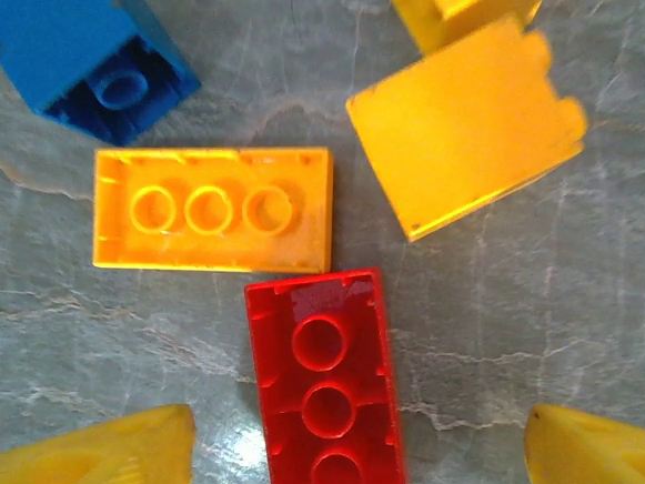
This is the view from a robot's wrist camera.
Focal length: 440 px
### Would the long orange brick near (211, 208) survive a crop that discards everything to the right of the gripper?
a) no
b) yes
b)

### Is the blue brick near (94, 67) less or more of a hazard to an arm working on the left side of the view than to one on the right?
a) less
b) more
b)

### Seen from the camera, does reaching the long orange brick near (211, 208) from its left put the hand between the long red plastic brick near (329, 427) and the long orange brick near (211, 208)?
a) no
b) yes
a)

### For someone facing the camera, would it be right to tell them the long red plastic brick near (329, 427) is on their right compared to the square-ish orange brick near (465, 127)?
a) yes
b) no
a)

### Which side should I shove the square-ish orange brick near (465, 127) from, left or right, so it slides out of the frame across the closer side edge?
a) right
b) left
b)

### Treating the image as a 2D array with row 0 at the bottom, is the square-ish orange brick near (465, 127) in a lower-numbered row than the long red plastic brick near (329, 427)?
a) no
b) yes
a)

